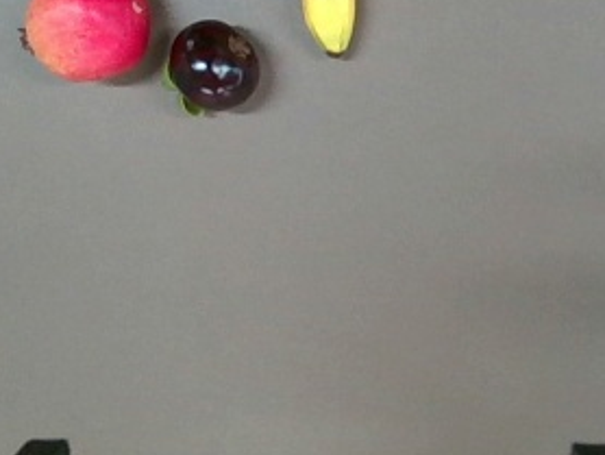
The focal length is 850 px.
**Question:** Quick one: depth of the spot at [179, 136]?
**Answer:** It's 61.3 centimeters away.

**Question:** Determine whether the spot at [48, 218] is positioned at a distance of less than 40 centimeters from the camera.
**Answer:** no

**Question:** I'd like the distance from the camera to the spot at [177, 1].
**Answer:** Roughly 59.3 centimeters.

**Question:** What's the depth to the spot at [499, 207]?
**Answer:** Looks like 58.9 centimeters.

